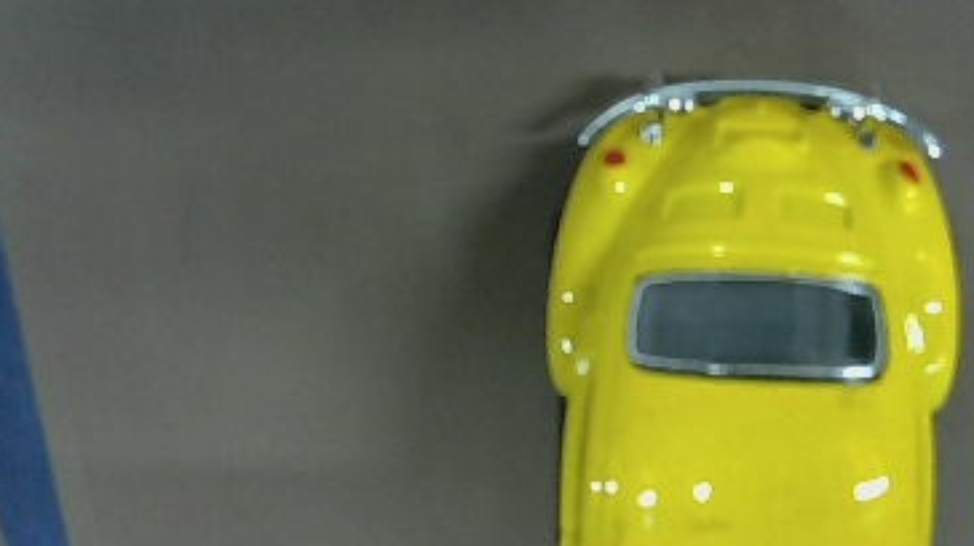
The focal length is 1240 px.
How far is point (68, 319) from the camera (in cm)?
17.2
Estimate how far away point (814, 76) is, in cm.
15.1
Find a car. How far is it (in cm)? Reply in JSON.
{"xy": [755, 298], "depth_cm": 13.2}
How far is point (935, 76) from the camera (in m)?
0.15
